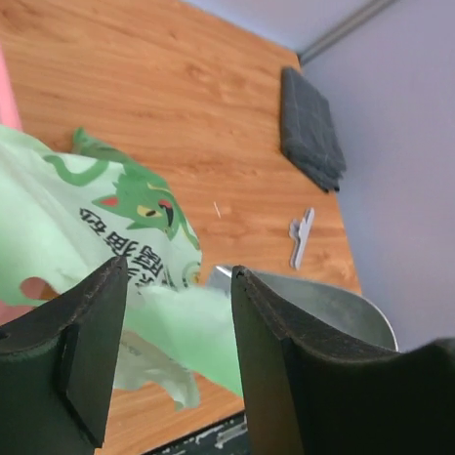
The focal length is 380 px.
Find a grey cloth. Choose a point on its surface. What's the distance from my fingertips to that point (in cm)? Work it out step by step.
Where the fingertips would meet: at (177, 271), depth ≈ 14.9 cm
Grey cloth: at (309, 140), depth ≈ 79.9 cm
Ahead = object depth − fingertip depth = 79.9 − 14.9 = 65.0 cm
Right of the fingertips ≈ 27.2 cm
Down from the fingertips ≈ -19.5 cm
Total distance = √(ahead² + right² + down²) = √(65.0² + 27.2² + (-19.5)²) = 73.1 cm
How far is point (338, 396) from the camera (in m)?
0.052
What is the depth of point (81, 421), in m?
0.087
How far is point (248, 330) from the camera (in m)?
0.110
